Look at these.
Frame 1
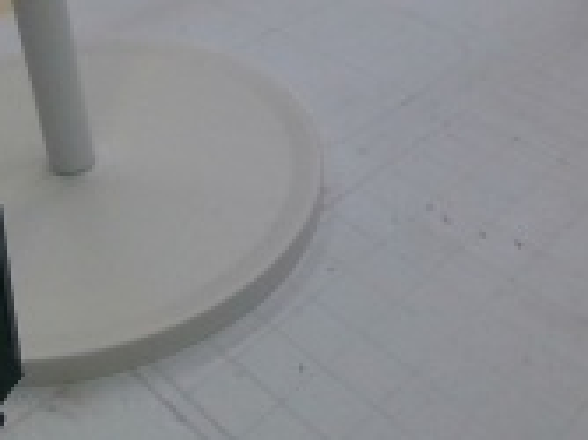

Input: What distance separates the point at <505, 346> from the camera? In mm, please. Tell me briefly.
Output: 265 millimetres.
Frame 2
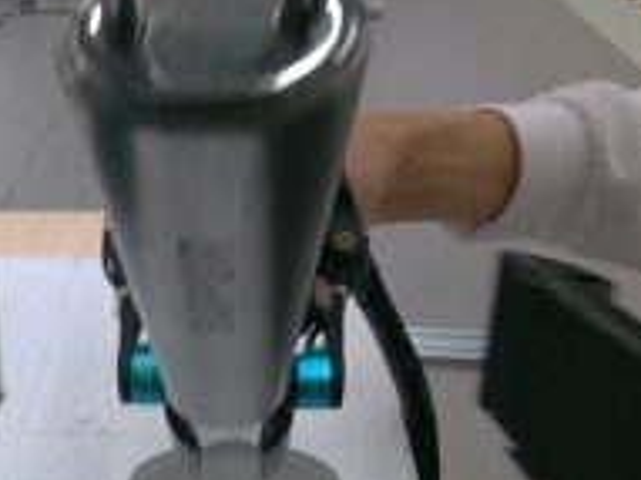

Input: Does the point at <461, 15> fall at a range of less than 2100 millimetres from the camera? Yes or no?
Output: no
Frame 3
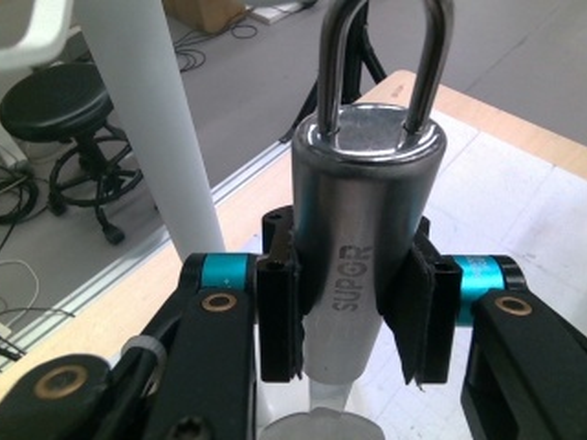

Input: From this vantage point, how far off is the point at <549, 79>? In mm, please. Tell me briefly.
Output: 1749 millimetres from the camera.
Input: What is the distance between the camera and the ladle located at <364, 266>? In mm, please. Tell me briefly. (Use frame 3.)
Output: 83 millimetres or so.
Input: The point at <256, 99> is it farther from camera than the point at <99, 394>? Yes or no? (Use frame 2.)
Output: no
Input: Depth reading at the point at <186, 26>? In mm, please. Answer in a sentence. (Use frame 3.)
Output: I'd say 2138 millimetres.
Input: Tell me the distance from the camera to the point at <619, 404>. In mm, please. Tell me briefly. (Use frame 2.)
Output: Estimated at 86 millimetres.
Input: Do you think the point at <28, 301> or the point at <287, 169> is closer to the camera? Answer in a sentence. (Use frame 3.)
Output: The point at <287, 169> sits closer.
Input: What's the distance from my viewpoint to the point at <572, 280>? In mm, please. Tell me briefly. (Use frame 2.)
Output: Somewhere near 102 millimetres.
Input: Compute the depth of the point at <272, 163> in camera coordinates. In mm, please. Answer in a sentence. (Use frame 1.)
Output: The camera is 325 millimetres from the point at <272, 163>.
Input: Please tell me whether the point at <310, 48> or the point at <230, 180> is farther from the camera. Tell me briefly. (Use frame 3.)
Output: The point at <310, 48>, I'd say.
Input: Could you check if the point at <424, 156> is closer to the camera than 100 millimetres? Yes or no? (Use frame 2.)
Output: no
